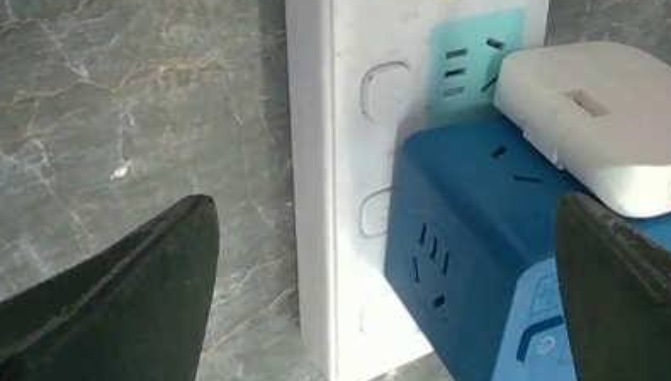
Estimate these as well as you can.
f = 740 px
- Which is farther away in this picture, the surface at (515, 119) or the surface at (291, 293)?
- Looks like the surface at (291, 293).
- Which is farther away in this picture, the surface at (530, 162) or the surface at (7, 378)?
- Looks like the surface at (530, 162).
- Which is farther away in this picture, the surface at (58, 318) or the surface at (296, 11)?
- Looks like the surface at (296, 11).
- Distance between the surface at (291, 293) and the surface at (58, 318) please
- About 185 millimetres apart.
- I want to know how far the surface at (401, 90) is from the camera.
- I'd say 206 millimetres.
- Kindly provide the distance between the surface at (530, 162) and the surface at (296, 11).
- Estimated: 77 millimetres.
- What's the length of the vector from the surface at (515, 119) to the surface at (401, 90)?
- Estimated: 34 millimetres.
